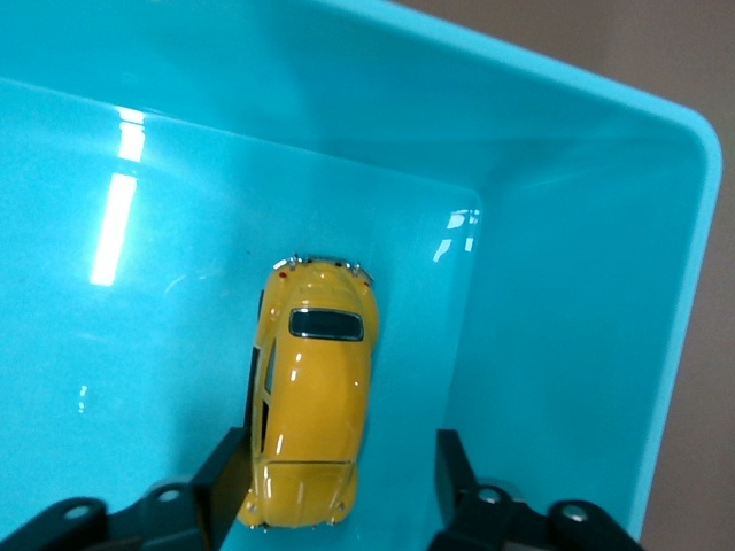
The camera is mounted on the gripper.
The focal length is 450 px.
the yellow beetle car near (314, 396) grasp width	4 cm
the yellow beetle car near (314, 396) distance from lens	15 cm
